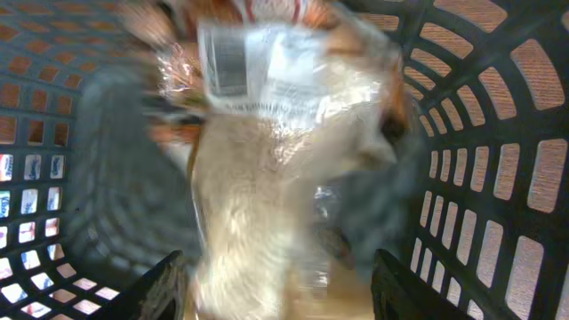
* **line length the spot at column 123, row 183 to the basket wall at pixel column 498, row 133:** 0.33 meters
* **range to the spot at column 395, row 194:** 0.23 meters
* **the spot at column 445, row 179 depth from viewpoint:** 0.18 meters
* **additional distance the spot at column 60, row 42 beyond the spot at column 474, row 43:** 0.13 meters
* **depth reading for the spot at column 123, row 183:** 0.31 meters
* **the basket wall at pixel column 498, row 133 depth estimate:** 0.12 meters
